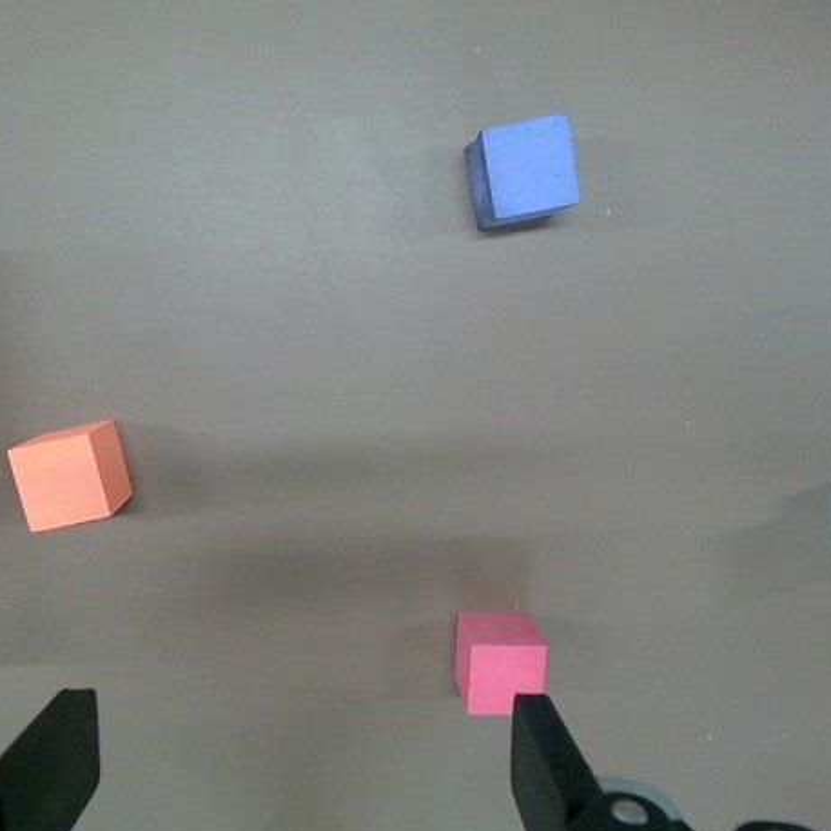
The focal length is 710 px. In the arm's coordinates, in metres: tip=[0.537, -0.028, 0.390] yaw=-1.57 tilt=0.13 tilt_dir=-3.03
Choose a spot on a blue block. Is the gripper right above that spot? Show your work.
Blue block: at (521, 164)
Going straight down, the gripper lands at: (331, 412)
Gap right in the image ~ 0.131 m
Gap up in the image ~ 0.173 m
Image right, in the arm's axes = (cos(yaw), sin(yaw)) = (cos(-1.57), sin(-1.57)) = (0.001, -1.000)
Image up, in the arm's axes = (-sin(yaw), cos(yaw)) = (1.000, 0.001)
Move = gap right * image right + gap up * image up = 0.131 * (0.001, -1.000) + 0.173 * (1.000, 0.001) = (0.173, -0.131) m
New position = tip + move = (0.537, -0.028) + (0.173, -0.131) = (0.710, -0.159) m
Length of the move = sqrt(0.173**2 + (-0.131)**2) = 0.217 m
Lined up (within 0.02 m)? 0.217 >= 0.02, so no
